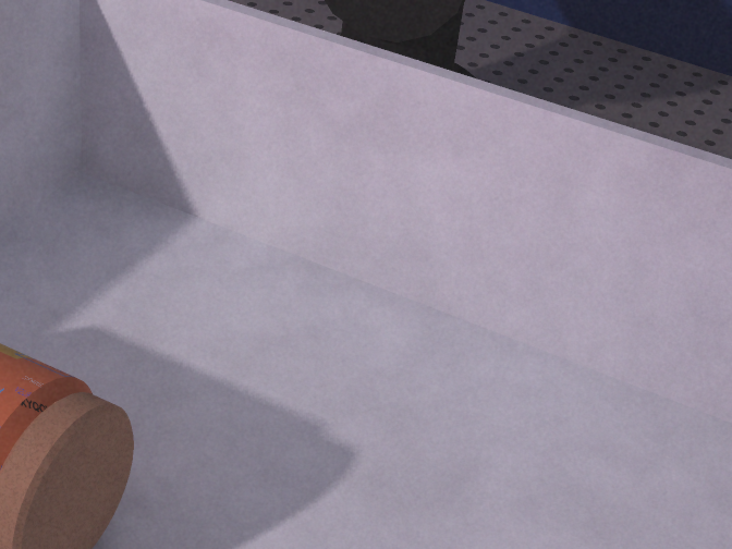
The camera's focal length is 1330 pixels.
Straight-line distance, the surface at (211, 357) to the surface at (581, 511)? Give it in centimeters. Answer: That's roughly 17.1 cm.
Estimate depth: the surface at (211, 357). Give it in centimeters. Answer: Around 58.2 cm.
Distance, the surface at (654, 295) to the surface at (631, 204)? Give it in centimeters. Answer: 4.3 cm
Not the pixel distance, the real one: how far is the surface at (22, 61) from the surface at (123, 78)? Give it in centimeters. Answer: About 5.4 cm apart.
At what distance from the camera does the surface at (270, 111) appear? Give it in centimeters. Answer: That's 61.9 cm.
